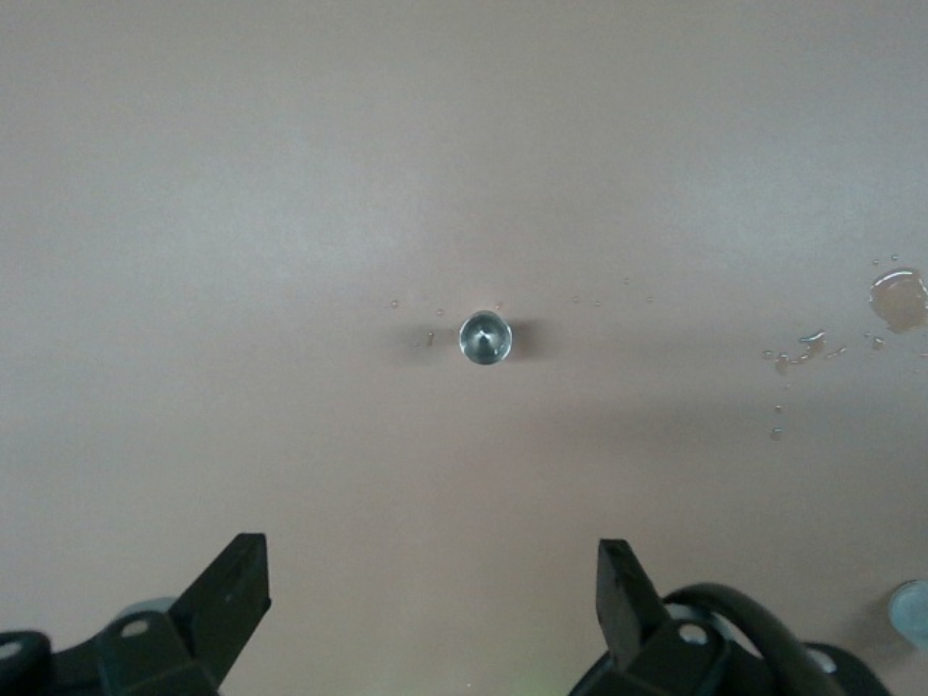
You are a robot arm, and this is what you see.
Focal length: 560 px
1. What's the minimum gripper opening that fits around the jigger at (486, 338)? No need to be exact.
5 centimetres.
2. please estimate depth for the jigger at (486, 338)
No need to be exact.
52 centimetres.
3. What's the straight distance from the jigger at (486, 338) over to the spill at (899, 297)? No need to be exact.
47 centimetres.
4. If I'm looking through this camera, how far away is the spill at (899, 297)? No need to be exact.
62 centimetres.
